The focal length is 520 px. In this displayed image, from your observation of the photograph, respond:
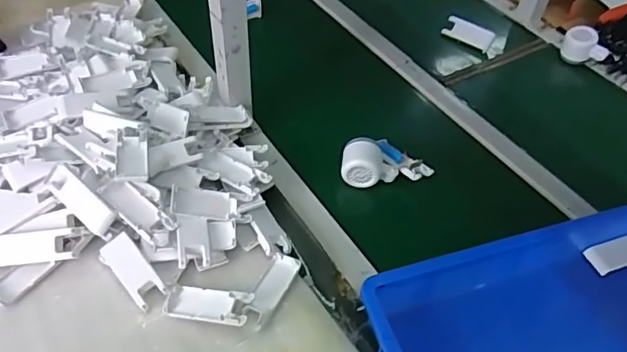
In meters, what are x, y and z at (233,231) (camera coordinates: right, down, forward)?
(-0.103, 0.071, 0.663)

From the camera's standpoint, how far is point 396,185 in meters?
0.79

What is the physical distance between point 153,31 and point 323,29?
34.5 cm

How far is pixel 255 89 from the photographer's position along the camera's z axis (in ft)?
3.79

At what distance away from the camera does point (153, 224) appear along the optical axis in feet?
2.10

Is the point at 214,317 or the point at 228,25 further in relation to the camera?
the point at 228,25

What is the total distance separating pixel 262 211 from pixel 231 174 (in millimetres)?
71

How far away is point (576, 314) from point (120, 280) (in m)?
0.56

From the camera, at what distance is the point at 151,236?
2.057 feet

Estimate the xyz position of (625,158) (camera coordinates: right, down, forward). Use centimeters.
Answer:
(57.5, -3.2, 95.5)

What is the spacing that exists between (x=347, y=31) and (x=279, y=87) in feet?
0.67

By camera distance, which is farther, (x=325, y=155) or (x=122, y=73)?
(x=325, y=155)

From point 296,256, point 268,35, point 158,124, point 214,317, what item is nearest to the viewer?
point 214,317

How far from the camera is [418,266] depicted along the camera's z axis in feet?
1.94

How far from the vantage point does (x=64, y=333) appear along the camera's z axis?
58.5cm

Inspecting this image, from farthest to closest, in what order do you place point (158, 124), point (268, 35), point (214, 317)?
point (268, 35) > point (158, 124) > point (214, 317)

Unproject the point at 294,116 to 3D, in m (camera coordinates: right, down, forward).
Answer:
(-0.042, -0.132, 1.146)

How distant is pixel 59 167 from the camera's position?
669 mm

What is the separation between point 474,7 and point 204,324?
1.01 metres

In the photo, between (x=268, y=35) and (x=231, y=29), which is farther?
(x=268, y=35)

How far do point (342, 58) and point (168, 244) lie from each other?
612 mm

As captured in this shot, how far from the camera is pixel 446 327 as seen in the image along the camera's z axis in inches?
23.22

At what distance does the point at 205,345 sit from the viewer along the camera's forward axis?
1.905 feet
